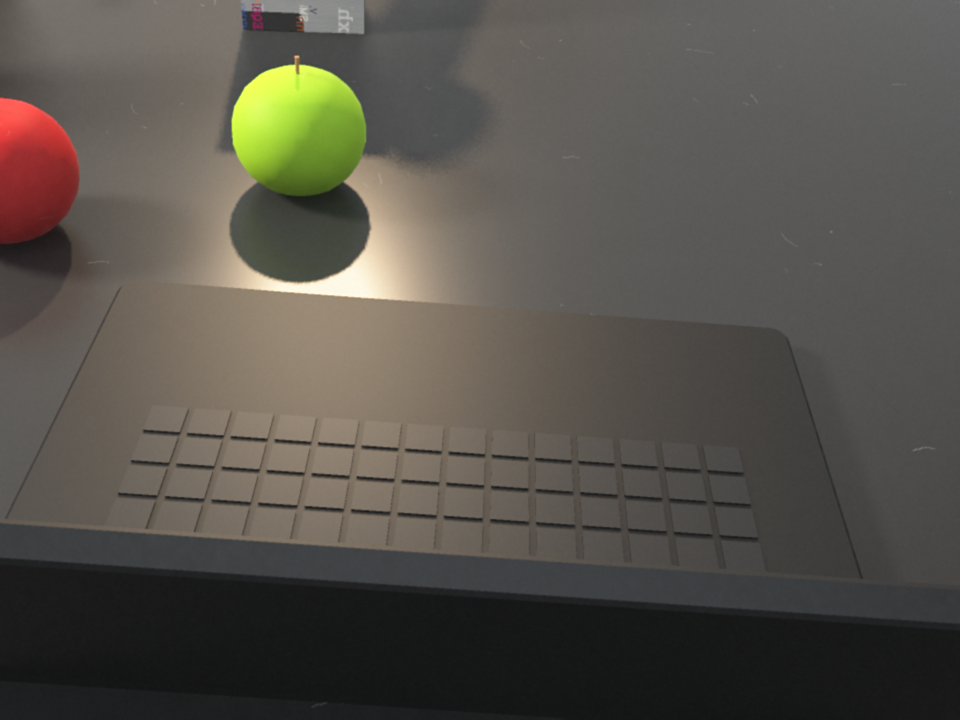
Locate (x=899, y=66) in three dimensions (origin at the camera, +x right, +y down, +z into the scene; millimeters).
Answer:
(337, -236, 881)

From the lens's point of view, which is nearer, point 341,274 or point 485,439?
point 485,439

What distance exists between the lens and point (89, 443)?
1.538ft

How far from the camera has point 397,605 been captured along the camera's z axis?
0.673ft

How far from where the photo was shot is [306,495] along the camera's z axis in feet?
1.49

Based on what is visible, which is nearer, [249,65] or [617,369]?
[617,369]

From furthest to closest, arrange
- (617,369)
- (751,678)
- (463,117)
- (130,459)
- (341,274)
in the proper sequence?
(463,117), (341,274), (617,369), (130,459), (751,678)

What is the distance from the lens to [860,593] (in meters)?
0.20

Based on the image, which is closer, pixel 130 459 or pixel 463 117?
pixel 130 459

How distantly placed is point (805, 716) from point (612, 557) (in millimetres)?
106

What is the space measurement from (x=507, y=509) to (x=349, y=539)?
6.7cm

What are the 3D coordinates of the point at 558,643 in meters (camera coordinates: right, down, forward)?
(0.017, 0.061, 0.238)

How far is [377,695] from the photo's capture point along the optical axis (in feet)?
1.23

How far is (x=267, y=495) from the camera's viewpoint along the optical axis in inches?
17.76

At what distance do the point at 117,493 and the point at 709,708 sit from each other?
0.815 ft

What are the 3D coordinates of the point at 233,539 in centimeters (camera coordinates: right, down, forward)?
(-4.3, 3.2, 19.3)

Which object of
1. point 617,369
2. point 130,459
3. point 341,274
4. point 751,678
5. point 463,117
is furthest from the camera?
point 463,117

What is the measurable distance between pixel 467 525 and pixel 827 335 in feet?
0.83

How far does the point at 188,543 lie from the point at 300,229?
0.46 metres

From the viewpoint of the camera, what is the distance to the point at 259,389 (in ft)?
1.65

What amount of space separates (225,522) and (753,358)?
27.1 centimetres

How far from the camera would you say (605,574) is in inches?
7.64

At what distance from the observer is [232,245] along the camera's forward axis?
0.61 metres
